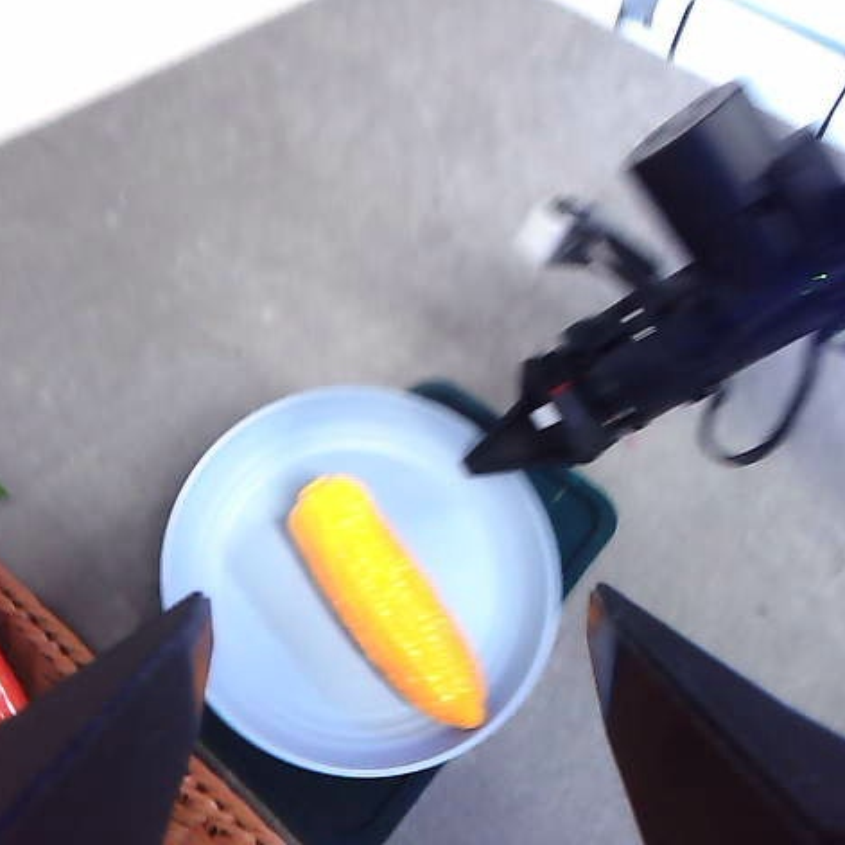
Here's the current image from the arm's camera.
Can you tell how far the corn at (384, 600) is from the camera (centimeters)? 41.8
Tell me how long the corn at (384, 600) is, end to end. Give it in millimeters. 151
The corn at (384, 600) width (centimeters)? 5.0
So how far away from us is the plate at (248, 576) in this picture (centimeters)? 46.1
